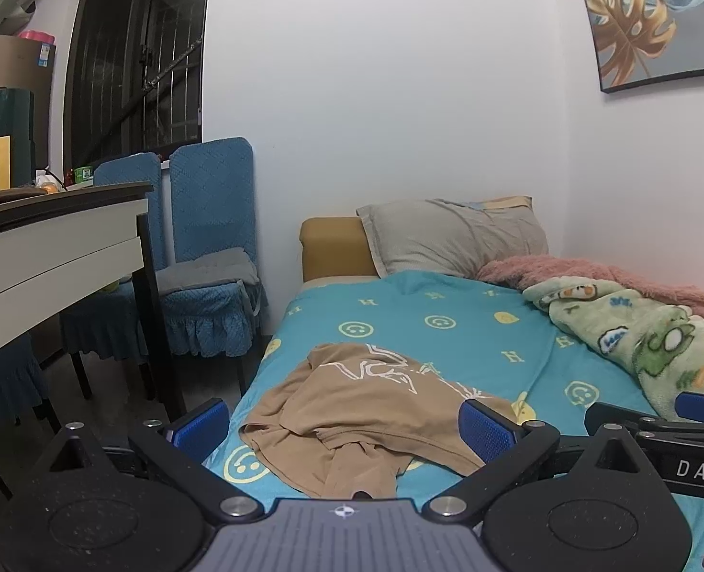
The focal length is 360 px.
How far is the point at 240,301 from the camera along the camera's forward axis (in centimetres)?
106.4

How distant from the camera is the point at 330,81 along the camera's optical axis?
1.233m

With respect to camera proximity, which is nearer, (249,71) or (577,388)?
(577,388)

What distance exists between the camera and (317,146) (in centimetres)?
130.6

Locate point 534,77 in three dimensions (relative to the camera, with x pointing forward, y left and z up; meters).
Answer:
(1.193, -0.777, 0.909)

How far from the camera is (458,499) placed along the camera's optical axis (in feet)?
0.193

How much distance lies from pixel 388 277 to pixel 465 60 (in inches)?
38.27

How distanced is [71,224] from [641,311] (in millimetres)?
1152

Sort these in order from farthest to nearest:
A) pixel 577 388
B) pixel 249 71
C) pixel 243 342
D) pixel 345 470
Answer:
pixel 249 71 → pixel 243 342 → pixel 577 388 → pixel 345 470

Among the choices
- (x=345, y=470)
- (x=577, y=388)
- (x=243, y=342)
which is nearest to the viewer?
(x=345, y=470)

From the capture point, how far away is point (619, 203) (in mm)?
978

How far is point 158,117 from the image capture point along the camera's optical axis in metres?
1.345

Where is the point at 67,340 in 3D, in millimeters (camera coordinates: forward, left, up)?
(993, 1042, -173)

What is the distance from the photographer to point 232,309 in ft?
3.458

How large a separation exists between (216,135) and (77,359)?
1.046 meters

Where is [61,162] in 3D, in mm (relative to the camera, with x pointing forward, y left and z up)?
(1344, 1519, 699)

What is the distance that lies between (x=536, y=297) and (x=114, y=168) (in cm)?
165.3

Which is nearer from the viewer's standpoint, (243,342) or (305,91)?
(243,342)

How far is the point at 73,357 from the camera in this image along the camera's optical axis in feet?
3.421

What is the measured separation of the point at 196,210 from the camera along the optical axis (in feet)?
4.295

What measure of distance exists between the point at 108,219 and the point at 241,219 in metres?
0.779

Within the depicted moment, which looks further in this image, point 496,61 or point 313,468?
point 496,61

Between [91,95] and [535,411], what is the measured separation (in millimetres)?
2184
